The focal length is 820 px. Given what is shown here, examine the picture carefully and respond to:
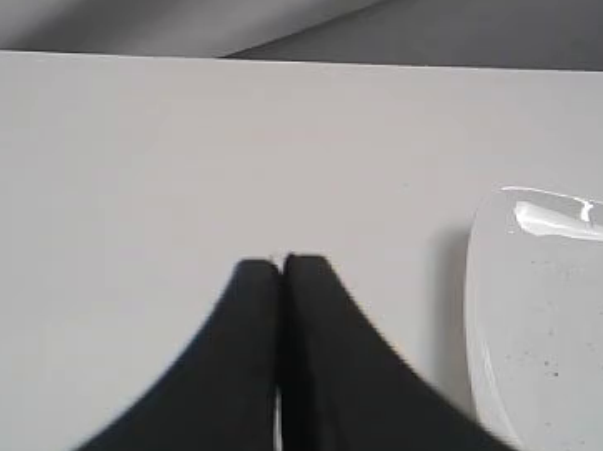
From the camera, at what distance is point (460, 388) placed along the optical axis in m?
0.358

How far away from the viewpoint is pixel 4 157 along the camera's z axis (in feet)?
1.523

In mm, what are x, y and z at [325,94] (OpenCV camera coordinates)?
(16, -87, 540)

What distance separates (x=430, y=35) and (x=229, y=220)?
0.379m

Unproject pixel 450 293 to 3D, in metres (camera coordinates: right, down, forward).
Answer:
(0.071, 0.032, 0.401)

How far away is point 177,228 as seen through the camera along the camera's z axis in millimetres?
424

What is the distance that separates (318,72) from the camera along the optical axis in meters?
0.566

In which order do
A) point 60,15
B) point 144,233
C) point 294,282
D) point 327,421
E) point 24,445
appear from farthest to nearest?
point 60,15
point 144,233
point 24,445
point 294,282
point 327,421

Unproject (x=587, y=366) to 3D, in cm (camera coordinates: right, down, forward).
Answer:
(12.4, 6.0, 37.3)

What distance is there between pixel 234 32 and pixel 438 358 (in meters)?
0.427

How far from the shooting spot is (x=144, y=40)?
2.322ft

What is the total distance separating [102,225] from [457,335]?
0.184m

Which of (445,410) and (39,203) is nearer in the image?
(445,410)

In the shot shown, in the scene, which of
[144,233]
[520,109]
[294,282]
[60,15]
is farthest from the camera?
[60,15]

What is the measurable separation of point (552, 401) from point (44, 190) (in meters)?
0.273

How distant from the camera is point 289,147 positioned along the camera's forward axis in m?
0.488

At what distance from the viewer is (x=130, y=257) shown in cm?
40.6

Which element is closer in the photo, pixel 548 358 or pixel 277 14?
pixel 548 358

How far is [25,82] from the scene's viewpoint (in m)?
0.532

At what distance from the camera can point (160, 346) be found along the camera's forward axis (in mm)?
366

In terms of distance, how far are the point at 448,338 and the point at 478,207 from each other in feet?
0.315

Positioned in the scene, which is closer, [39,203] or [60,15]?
[39,203]

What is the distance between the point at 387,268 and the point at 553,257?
8.7cm
